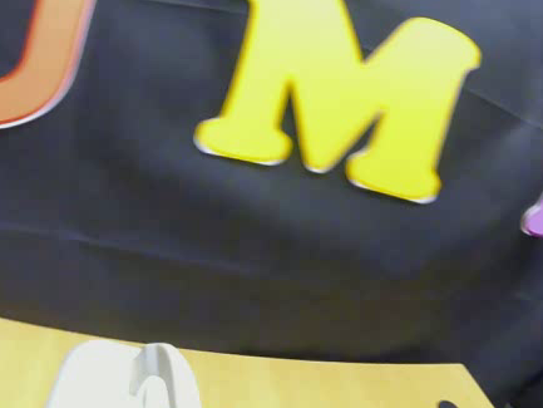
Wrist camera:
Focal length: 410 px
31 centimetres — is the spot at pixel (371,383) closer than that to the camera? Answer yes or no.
No.
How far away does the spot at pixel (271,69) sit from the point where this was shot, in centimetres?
46.2
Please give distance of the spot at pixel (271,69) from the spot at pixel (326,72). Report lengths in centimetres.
6.9
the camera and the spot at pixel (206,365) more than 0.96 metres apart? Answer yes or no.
No.
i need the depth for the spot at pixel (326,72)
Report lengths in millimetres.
473
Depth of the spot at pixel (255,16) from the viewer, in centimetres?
43.3
